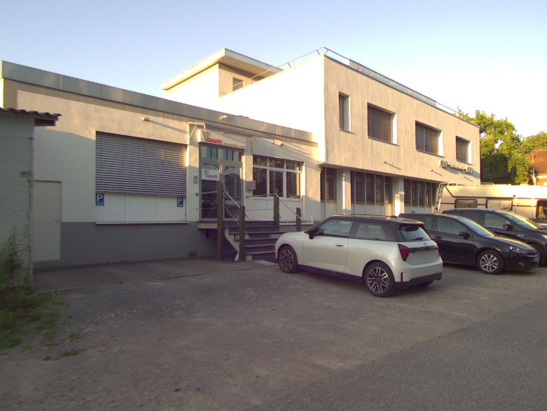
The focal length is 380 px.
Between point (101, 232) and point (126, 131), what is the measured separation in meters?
2.96

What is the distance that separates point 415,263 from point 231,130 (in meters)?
8.66

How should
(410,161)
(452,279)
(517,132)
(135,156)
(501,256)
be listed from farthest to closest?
(517,132) > (410,161) > (135,156) > (501,256) > (452,279)

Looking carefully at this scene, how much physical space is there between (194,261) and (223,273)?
8.62 ft

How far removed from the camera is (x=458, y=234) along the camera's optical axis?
1057 centimetres

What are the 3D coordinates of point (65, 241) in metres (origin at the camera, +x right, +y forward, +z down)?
(-5.57, 10.15, 0.92)

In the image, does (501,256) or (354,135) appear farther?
(354,135)

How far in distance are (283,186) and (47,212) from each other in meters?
8.93

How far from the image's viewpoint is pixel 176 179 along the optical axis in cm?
1258

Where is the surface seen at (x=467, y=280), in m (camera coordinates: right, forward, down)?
(4.41, 8.67, 1.63)

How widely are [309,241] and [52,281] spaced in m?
5.31

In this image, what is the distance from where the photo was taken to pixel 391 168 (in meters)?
21.0

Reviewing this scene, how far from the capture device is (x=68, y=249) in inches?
401

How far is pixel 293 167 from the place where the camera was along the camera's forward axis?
60.2ft

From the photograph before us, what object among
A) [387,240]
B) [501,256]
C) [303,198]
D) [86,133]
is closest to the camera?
[387,240]

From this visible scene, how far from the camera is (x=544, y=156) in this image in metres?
43.0

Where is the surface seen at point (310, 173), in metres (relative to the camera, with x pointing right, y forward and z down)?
(1.63, 17.01, -1.38)

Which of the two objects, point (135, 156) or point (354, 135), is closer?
point (135, 156)

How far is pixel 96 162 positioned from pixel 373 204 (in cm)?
1508

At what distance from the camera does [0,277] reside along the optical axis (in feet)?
19.8

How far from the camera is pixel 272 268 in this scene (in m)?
9.55

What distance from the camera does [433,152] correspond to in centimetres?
2474

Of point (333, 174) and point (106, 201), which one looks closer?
point (106, 201)
